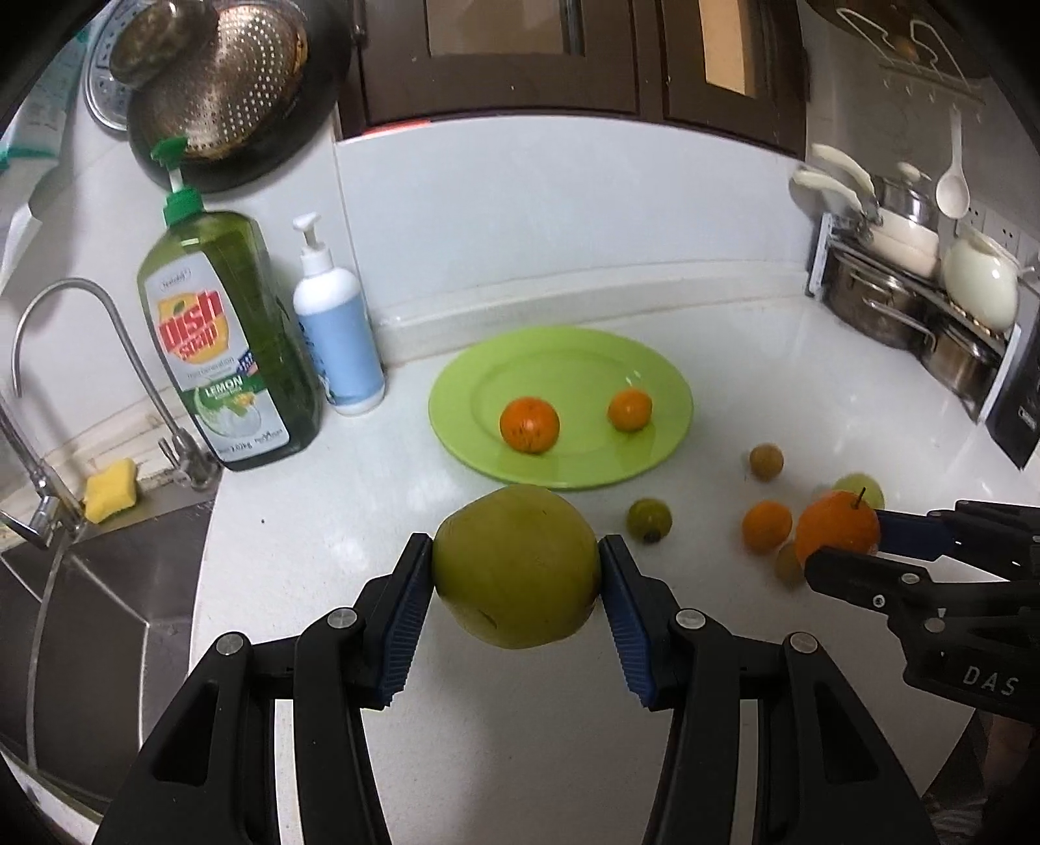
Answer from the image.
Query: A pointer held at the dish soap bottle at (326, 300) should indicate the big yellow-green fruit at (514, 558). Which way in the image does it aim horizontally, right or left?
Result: right
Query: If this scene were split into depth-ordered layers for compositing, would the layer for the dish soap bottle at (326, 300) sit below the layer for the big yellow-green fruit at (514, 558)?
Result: yes
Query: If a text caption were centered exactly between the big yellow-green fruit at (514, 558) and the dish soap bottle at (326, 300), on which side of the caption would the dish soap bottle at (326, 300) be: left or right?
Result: left
